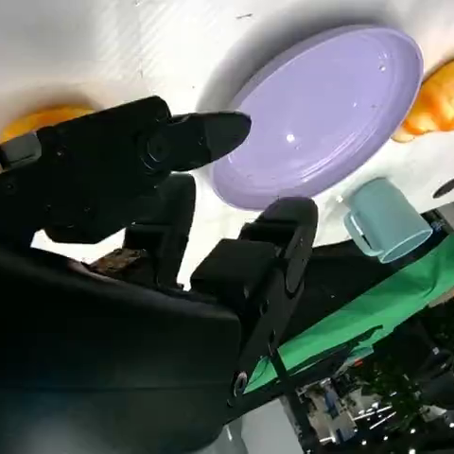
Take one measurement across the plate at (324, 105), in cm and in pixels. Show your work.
Actual size ≈ 18.3 cm
Edge pixels: (215, 192), (411, 39)
Size in pixels = √((411 - 215)² + (192 - 39)²) = 249 px
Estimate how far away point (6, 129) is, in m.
0.21
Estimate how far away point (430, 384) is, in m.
2.13
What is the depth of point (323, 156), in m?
0.38
